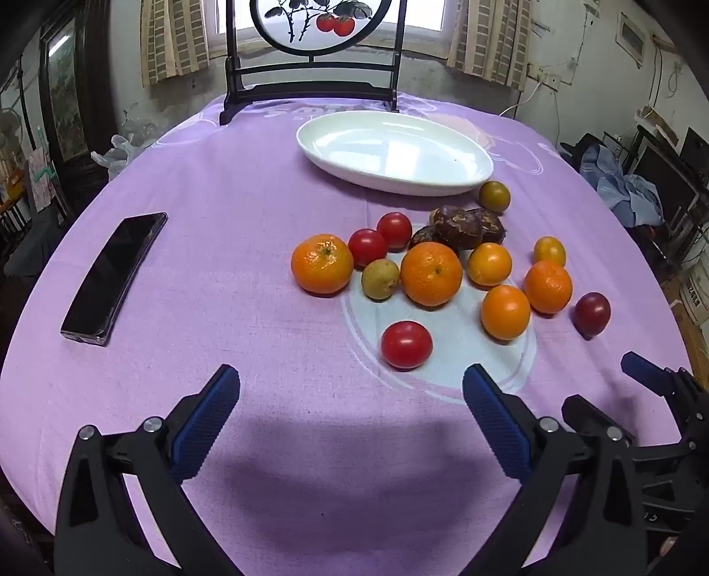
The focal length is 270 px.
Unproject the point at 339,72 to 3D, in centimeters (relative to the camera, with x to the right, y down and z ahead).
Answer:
(-4.6, -91.1, 86.3)

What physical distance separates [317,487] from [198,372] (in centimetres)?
10.2

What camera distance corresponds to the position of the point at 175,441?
0.191ft

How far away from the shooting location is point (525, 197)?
30.8 cm

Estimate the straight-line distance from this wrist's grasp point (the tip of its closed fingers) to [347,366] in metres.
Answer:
0.033

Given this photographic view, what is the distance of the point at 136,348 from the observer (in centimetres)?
15.5

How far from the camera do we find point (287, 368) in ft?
0.520

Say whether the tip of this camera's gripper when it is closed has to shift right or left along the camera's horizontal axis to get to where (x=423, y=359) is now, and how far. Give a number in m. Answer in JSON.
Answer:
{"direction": "right", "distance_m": 0.043}

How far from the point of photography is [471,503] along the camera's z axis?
0.110 meters

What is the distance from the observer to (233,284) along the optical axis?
0.638 ft

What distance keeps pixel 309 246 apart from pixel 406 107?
528mm

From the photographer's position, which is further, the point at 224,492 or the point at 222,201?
the point at 222,201

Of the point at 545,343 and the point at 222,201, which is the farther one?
the point at 222,201

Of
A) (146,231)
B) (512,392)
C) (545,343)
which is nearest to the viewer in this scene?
(512,392)

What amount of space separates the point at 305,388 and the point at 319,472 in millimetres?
50

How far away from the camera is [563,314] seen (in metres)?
0.193

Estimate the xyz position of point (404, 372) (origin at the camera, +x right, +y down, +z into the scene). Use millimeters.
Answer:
(33, 50, 160)

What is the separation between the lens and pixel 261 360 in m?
0.161

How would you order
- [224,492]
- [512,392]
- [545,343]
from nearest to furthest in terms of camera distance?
[224,492], [512,392], [545,343]

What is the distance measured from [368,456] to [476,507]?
74 mm

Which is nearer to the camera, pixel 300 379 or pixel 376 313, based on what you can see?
pixel 300 379

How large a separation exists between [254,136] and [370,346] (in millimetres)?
378

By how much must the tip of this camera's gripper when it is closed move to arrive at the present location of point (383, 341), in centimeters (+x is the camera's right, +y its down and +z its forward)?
(1.9, -0.6, 2.3)

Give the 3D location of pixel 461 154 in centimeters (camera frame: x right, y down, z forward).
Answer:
(16.3, -20.2, 34.1)

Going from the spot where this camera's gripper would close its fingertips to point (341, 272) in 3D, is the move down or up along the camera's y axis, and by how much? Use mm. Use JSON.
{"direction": "up", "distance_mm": 48}

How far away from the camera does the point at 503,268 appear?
190 millimetres

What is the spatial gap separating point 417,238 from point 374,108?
43.1 centimetres
